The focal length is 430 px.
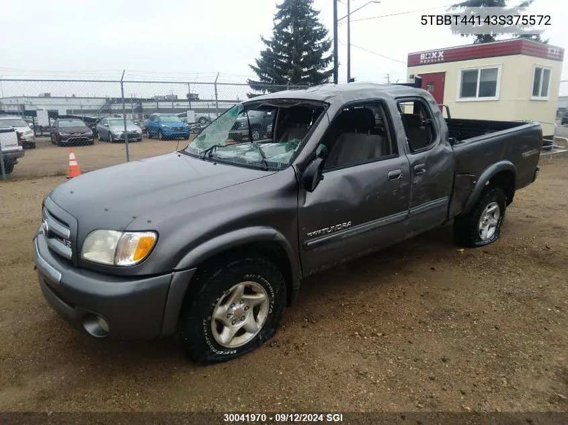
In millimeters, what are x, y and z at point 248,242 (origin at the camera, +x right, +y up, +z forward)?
(-232, -197, 2768)

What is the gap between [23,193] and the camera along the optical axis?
8.51 meters

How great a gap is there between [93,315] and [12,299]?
186 cm

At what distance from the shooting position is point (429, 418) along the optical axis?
2.39 meters

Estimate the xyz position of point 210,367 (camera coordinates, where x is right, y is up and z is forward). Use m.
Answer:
(-0.49, -1.03, 2.83)

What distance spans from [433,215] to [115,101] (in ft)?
80.4

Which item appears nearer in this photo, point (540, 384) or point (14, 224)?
point (540, 384)

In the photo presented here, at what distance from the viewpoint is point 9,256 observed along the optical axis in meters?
4.86

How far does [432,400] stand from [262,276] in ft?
4.23

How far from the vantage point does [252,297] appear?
290 centimetres

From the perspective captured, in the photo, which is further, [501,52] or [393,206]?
[501,52]

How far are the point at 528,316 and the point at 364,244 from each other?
145 centimetres

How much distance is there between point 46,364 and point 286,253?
1790 mm

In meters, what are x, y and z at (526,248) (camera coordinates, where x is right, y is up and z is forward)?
(2.87, -0.43, 5.04)

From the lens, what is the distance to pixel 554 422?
2363 millimetres

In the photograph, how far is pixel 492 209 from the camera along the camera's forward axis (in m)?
5.04

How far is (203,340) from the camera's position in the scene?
2701 mm

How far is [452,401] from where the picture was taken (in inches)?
99.4

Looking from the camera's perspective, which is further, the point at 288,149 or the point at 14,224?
the point at 14,224

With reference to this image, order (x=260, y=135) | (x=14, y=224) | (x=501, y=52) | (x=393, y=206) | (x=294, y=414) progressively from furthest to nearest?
(x=501, y=52), (x=14, y=224), (x=260, y=135), (x=393, y=206), (x=294, y=414)

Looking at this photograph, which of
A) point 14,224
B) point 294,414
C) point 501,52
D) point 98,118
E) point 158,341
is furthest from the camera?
point 98,118

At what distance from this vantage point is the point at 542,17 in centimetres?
1291

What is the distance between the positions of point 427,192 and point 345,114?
3.54ft
